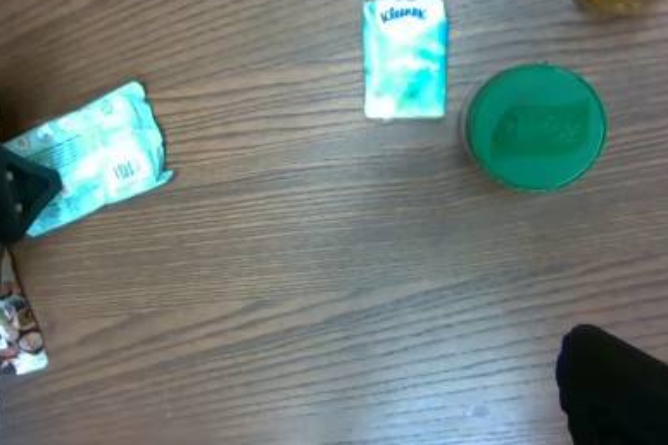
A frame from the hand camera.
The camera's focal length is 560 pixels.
1. Which way, left or right, should the green-lidded jar be pushed, as seen from the camera, to bring it to the middle of the picture?
Left.
2. To widen the gap between the teal packet located at (99, 142) and the green-lidded jar, which way in the picture should the teal packet located at (99, 142) be slid, left or right?
Left.
3. To touch the teal packet located at (99, 142), would the camera have to travel farther than the green-lidded jar is from it?
Yes.
4. Does `assert z(the teal packet located at (99, 142)) <= z(the green-lidded jar)` pass, with z the distance along the camera's optical axis?
No.
